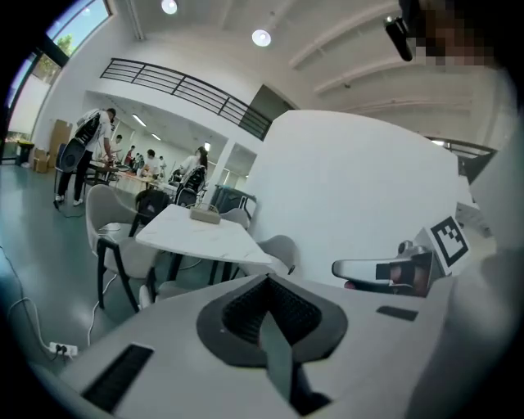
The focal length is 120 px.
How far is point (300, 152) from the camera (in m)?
1.926
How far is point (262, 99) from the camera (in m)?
3.310
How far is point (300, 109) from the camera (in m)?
3.730
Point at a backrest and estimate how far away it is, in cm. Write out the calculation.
Location: (279, 246)
Edge pixels: (275, 256), (287, 237)
Apparent size = √((287 - 275)² + (256 - 237)²) = 22 px
Real size ≈ 26.2 cm
Depth = focal length × real size / apparent size = 120 × 26.2 / 22 = 142.9 cm
